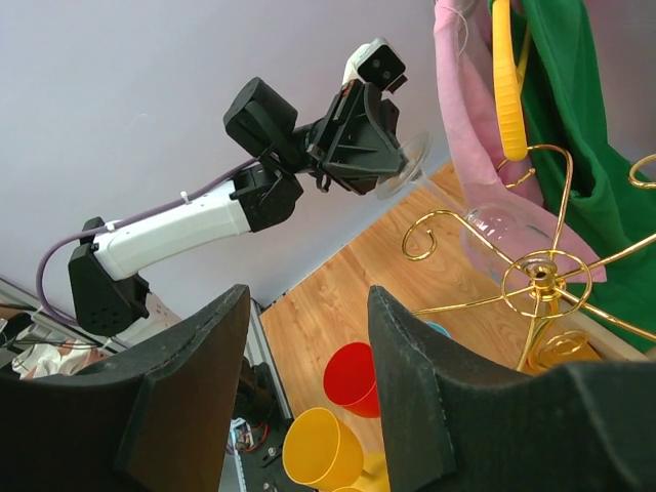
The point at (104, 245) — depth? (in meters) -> 0.46 m.
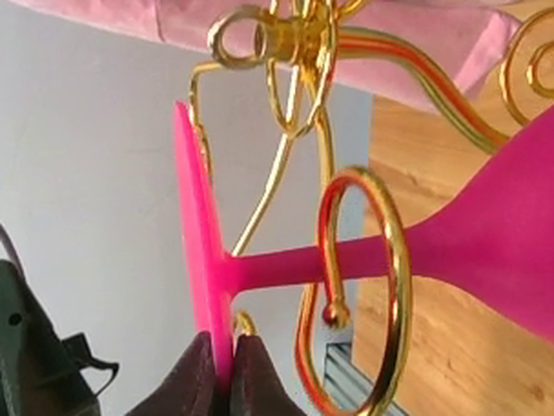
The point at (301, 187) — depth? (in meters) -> 0.93 m.
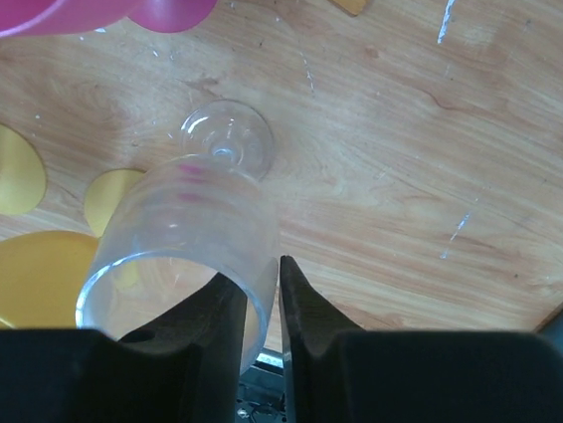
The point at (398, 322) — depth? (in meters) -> 0.34 m.
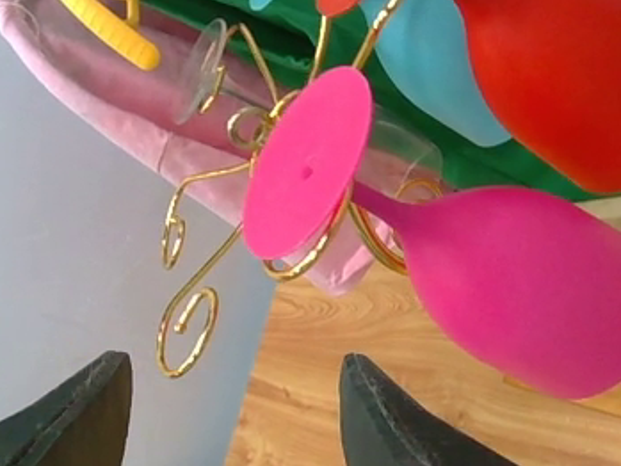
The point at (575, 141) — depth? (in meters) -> 0.31 m.
